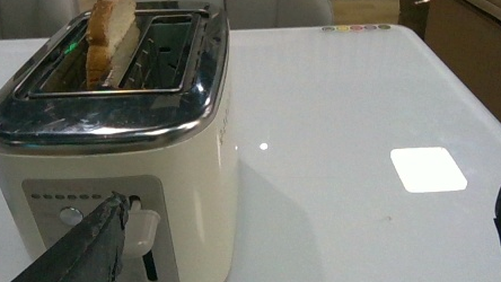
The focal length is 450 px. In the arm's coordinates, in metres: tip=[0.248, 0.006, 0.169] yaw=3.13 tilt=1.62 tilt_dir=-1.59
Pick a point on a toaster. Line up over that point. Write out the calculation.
Toaster: pixel (146, 137)
Going straight down, the gripper lands: below the image
Gap right in the image ≈ -0.073 m
Gap up in the image ≈ 0.138 m
Image right, in the arm's axes = (cos(yaw), sin(yaw)) = (cos(3.13), sin(3.13)) = (-1.000, 0.012)
Image up, in the arm's axes = (-sin(yaw), cos(yaw)) = (-0.012, -1.000)
Move = gap right × image right + gap up × image up = -0.073 × (-1.000, 0.012) + 0.138 × (-0.012, -1.000) = (0.071, -0.139) m
Target = tip + move = (0.248, 0.006) + (0.071, -0.139) = (0.319, -0.133) m
Length of the move = √(0.071² + (-0.139)²) = 0.156 m
Lined up before the move (within 0.02 m)? 0.156 ≥ 0.02, so no
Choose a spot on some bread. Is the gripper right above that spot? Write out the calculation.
Bread: pixel (113, 12)
Going straight down, the gripper lands: below the image
Gap right in the image ≈ -0.118 m
Gap up in the image ≈ 0.253 m
Image right, in the arm's axes = (cos(yaw), sin(yaw)) = (cos(3.13), sin(3.13)) = (-1.000, 0.012)
Image up, in the arm's axes = (-sin(yaw), cos(yaw)) = (-0.012, -1.000)
Move = gap right × image right + gap up × image up = -0.118 × (-1.000, 0.012) + 0.253 × (-0.012, -1.000) = (0.115, -0.254) m
Target = tip + move = (0.248, 0.006) + (0.115, -0.254) = (0.363, -0.248) m
Length of the move = √(0.115² + (-0.254)²) = 0.279 m
Lined up (within 0.02 m)? 0.279 ≥ 0.02, so no
